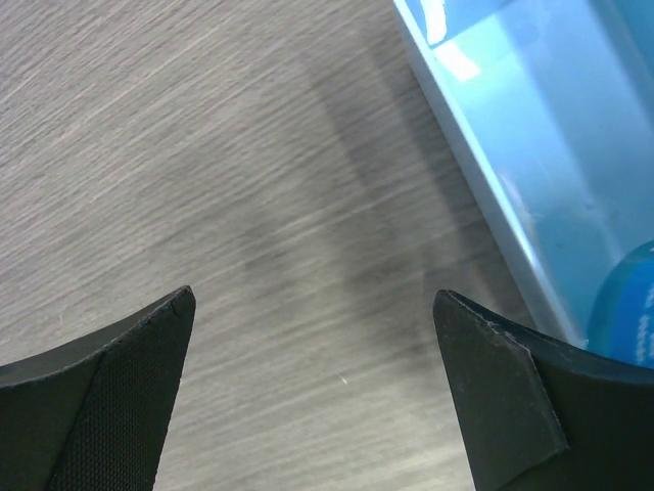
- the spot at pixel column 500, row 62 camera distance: 0.152 meters
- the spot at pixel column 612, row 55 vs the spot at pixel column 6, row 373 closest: the spot at pixel column 6, row 373
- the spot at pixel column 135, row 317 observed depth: 0.114 meters
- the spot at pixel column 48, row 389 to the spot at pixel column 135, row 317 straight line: 0.045 meters
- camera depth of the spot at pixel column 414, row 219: 0.166 meters
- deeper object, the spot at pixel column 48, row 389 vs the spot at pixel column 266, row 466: the spot at pixel column 266, row 466
